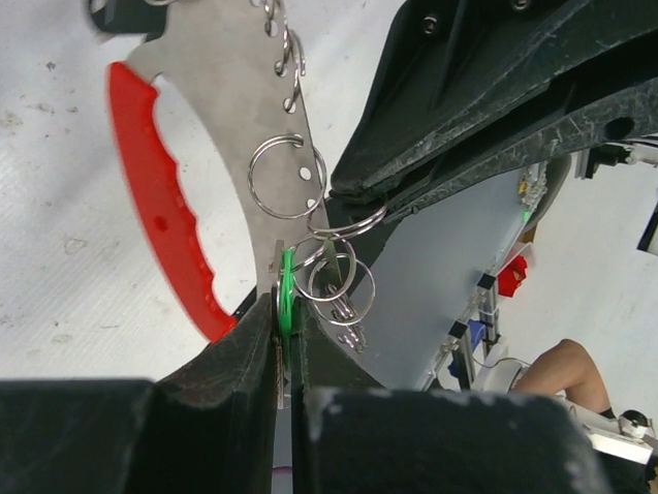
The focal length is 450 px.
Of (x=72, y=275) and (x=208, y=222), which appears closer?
(x=72, y=275)

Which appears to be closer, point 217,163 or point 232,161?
point 232,161

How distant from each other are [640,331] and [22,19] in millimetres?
2786

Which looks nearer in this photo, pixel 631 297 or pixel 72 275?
pixel 72 275

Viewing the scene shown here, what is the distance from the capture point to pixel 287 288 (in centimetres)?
12.3

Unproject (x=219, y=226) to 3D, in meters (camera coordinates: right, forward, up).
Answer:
(-0.081, 0.327, 0.015)

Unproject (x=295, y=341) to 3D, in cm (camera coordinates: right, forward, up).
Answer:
(-0.8, 10.4, -2.2)

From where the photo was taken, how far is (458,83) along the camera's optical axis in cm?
13.1

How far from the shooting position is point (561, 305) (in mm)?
2496

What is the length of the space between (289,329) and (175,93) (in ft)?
0.668

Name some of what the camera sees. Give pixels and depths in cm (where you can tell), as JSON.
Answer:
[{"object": "red crescent band", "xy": [160, 216]}, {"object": "green-headed key", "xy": [285, 292], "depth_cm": 12.3}, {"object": "keyring", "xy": [254, 189]}]

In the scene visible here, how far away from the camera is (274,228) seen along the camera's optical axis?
13.8cm

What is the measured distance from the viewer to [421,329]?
0.738 metres

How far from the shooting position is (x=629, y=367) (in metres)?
2.262

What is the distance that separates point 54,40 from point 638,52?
0.779 feet

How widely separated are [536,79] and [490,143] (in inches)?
0.81

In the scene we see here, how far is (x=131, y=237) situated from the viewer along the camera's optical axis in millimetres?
273

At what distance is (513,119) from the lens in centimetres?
13.7
